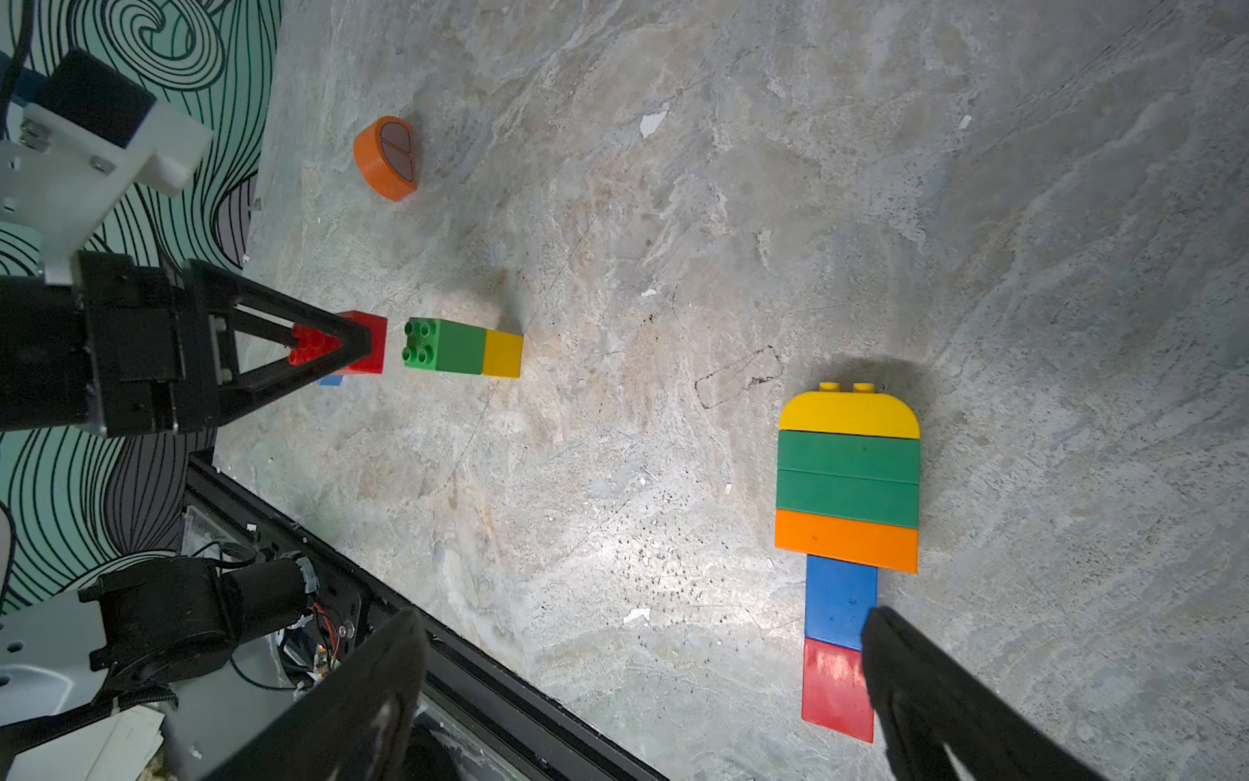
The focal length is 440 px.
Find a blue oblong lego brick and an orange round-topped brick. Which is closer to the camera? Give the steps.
Blue oblong lego brick: at (839, 584), depth ≈ 21.7 cm
Orange round-topped brick: at (384, 148), depth ≈ 39.8 cm
Comparison: 21.7 < 39.8
Answer: blue oblong lego brick
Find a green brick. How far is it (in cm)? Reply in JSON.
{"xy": [821, 494], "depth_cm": 22.3}
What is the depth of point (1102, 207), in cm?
20.5
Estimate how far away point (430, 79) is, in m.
0.418
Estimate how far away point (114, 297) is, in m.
0.165
